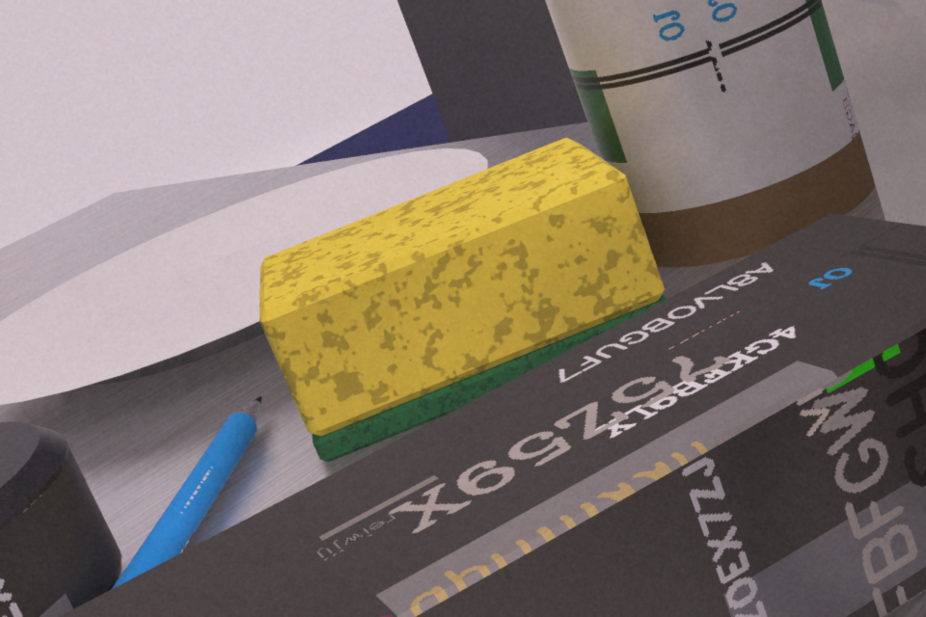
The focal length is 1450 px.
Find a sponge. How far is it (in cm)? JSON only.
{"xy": [454, 293], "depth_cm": 31.5}
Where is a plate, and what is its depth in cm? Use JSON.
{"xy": [197, 280], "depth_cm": 53.1}
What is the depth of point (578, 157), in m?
0.339
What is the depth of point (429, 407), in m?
0.321
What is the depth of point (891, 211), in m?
0.282
